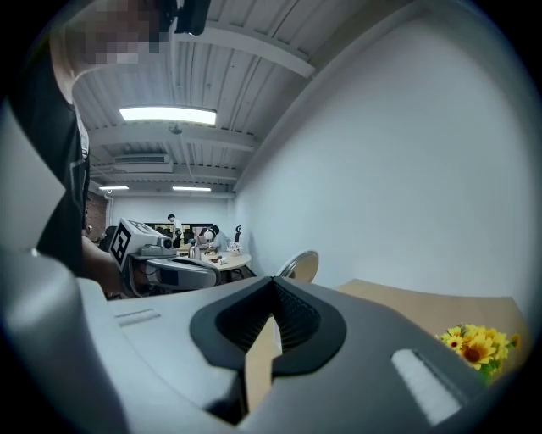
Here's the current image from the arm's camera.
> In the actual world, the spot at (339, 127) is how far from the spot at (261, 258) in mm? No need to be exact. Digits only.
2429
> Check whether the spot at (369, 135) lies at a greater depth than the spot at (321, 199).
No
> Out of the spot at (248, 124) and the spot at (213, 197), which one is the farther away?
spot at (213, 197)
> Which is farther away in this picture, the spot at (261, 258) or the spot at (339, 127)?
spot at (261, 258)
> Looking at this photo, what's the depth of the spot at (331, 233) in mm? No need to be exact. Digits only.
1046
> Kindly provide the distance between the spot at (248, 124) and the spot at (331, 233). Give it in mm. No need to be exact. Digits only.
2284
